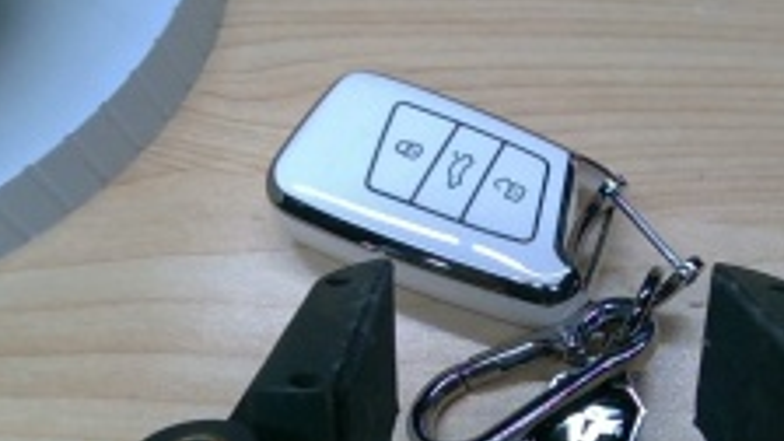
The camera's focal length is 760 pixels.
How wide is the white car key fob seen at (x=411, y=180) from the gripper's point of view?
Maybe 3.7 cm.

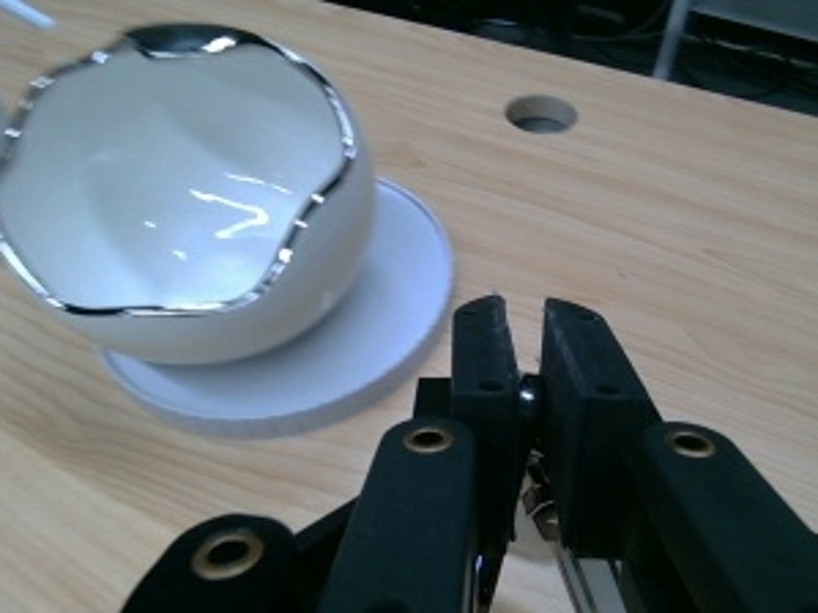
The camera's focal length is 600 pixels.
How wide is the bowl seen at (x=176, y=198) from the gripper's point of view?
Maybe 13.8 cm.

